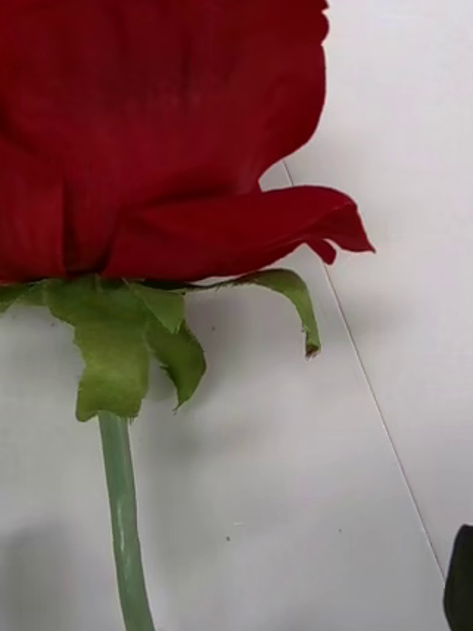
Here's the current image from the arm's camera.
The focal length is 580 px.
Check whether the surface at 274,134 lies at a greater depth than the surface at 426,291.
no
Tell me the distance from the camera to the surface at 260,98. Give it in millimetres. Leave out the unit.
86
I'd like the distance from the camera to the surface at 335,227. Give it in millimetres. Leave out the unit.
96
